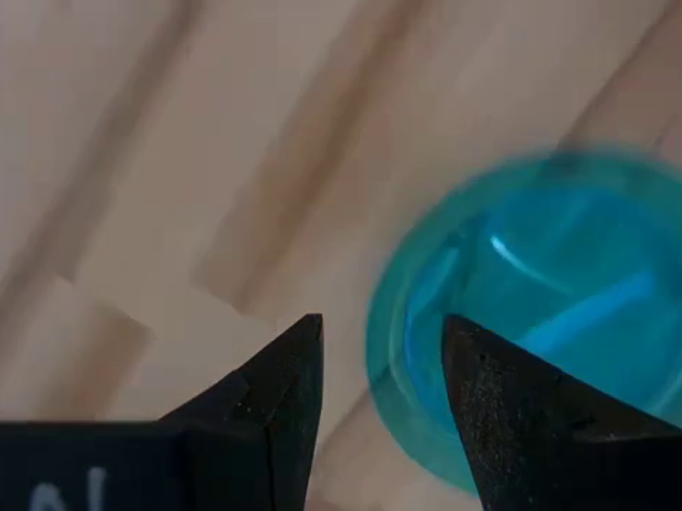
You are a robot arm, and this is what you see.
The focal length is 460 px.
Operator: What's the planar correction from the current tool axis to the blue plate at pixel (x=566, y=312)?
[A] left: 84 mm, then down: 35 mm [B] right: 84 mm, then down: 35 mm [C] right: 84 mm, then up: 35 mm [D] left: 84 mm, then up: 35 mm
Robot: [B]
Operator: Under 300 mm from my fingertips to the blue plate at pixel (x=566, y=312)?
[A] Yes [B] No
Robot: [A]
